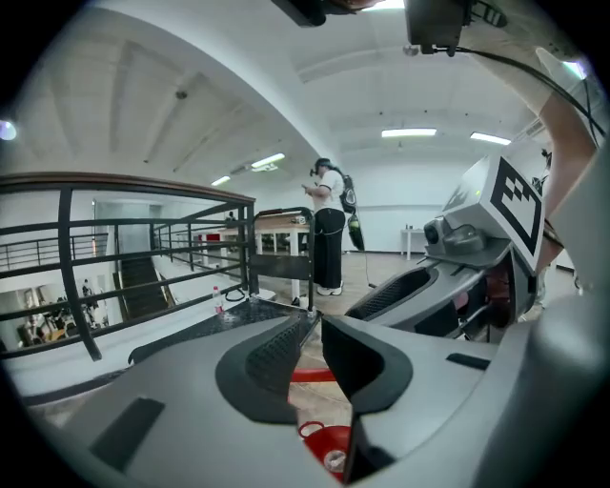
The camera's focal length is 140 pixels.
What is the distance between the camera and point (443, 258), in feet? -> 0.4
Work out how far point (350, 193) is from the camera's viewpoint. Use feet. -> 4.6
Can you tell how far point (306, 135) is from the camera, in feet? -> 6.5
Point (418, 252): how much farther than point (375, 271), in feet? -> 4.5
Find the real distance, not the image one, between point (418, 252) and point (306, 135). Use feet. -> 13.9
